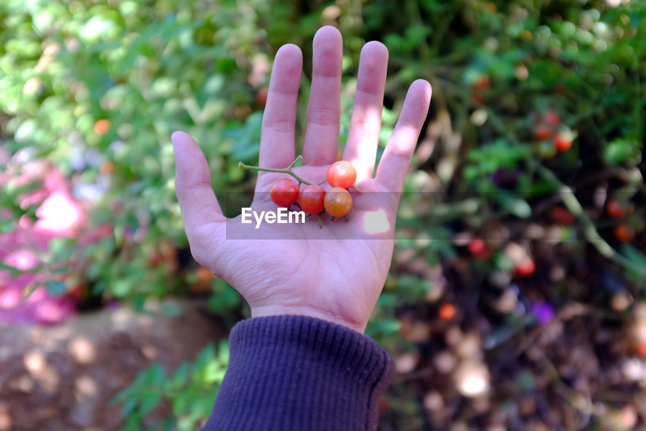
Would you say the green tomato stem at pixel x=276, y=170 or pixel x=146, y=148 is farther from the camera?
pixel x=146, y=148

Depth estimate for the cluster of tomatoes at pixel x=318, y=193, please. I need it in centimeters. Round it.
31

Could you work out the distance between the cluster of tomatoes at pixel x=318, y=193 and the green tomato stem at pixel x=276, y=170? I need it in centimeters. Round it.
3

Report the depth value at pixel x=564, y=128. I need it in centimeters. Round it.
42

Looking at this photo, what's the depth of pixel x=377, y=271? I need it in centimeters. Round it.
29

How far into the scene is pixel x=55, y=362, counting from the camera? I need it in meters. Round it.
0.42

